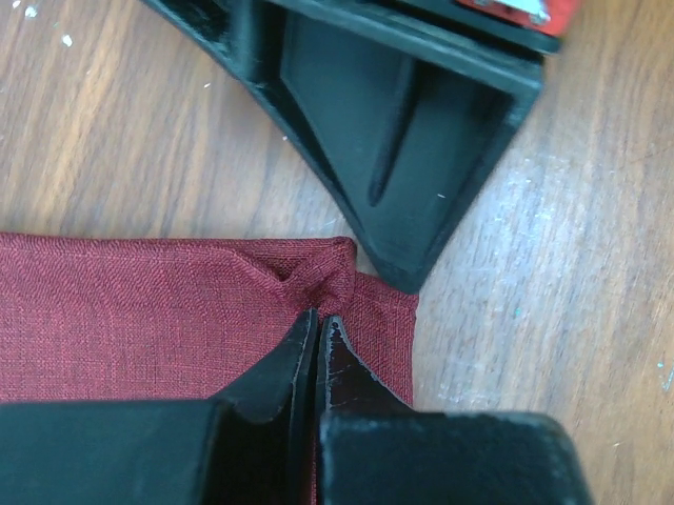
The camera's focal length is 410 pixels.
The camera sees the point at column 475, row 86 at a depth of 84 mm.
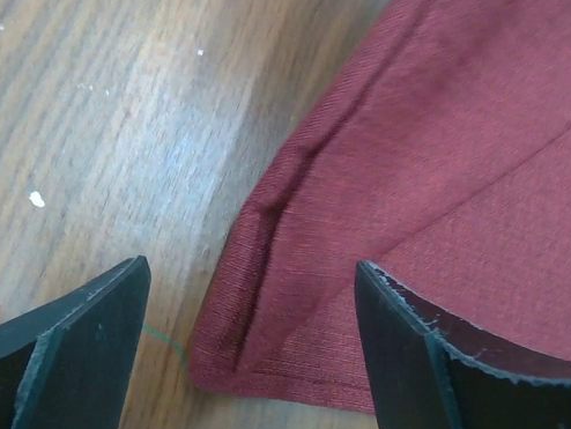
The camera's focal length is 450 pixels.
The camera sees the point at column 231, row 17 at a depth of 195 mm.
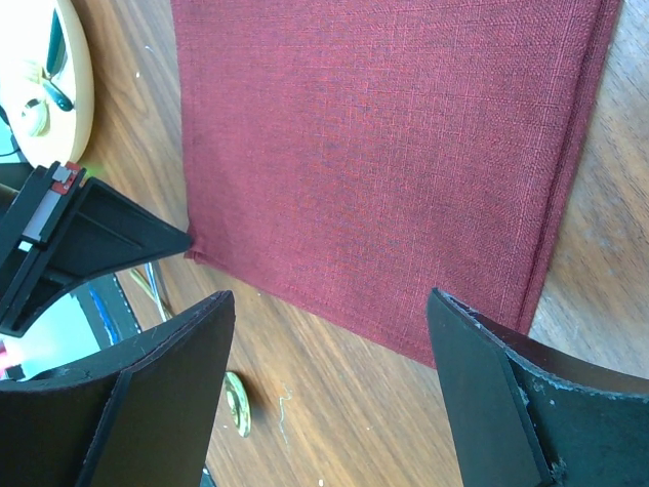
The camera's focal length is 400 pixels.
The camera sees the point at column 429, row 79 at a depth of 182 mm.
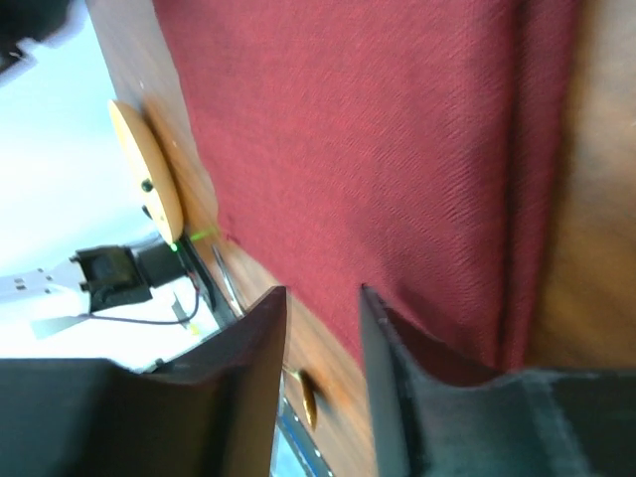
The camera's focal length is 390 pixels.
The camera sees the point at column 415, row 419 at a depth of 54 mm.
